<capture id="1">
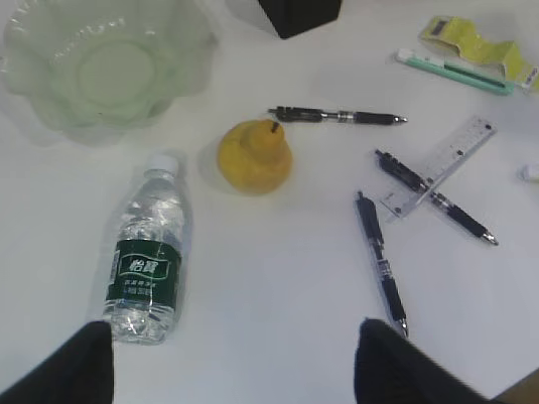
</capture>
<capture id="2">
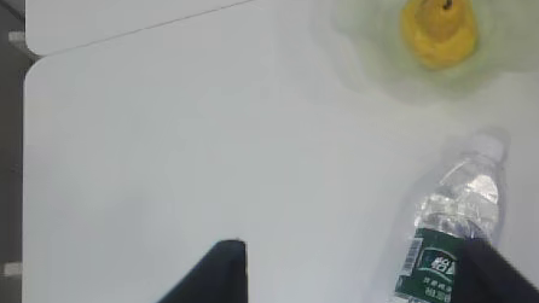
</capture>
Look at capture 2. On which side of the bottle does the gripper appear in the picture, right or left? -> left
